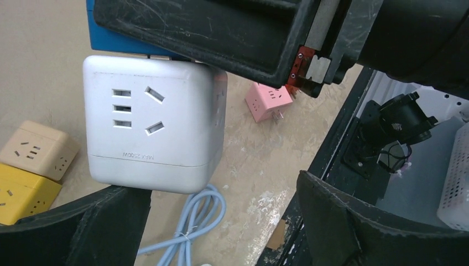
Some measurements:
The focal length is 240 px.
With the origin at the white plastic cube socket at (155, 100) and x increasing to the left in the image, is the yellow cube at (28, 190)'s x coordinate negative or positive?
=> positive
If the image were flipped top to bottom before planning, on which side, left or right, would the yellow cube at (28, 190) appear?
=> left
If the photo is cropped starting at the lower edge, would the yellow cube at (28, 190) be removed before the white plastic cube socket?
=> yes
A robot reported the yellow cube at (28, 190) as the less distant object compared with the white plastic cube socket. Was that report accurate?
=> no
